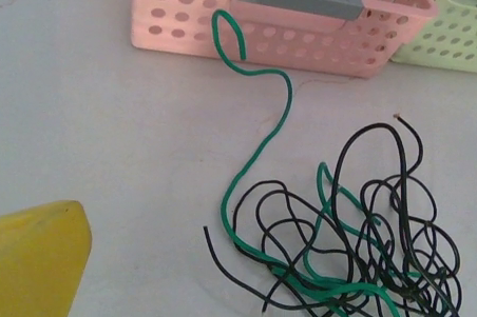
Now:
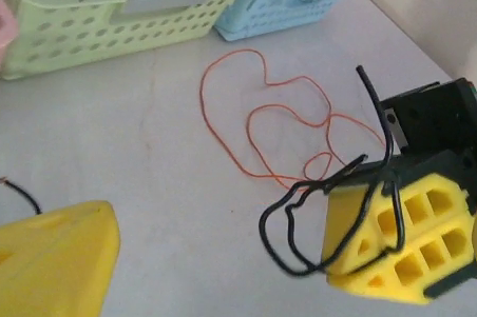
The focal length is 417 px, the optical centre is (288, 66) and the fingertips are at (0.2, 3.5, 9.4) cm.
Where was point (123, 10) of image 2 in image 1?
out of view
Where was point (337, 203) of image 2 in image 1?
out of view
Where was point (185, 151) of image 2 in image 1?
out of view
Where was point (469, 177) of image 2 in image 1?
out of view
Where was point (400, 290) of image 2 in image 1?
out of view
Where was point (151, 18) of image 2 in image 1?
out of view
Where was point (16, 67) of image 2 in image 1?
[403, 52]
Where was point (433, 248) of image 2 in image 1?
out of view
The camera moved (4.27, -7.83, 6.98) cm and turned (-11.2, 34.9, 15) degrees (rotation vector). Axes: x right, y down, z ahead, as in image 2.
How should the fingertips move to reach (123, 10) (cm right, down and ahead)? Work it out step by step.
In image 1: out of view, so can't triangulate
Estimated depth ≈ 27.3 cm
Right of the camera ≈ -10.9 cm
Down from the camera ≈ -3.8 cm
Offset = (right, down, depth) - fingertips = (-10.9, -3.8, 27.3) - (0.2, 3.5, 9.4) = (-11.1, -7.3, 17.9) cm
Would the fingertips close on that exact spot? no
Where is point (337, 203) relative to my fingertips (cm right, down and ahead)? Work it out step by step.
In image 1: out of view, so can't triangulate
Estimated depth ≈ 17.9 cm
Right of the camera = (x - centre x) * depth / focal length = (337 - 288) * 17.9 / 417 = 2.1 cm
Down from the camera = (y - centre y) * depth / focal length = (203 - 66) * 17.9 / 417 = 5.9 cm
Offset = (right, down, depth) - fingertips = (2.1, 5.9, 17.9) - (0.2, 3.5, 9.4) = (1.9, 2.4, 8.5) cm
Would the fingertips close on that exact spot? no
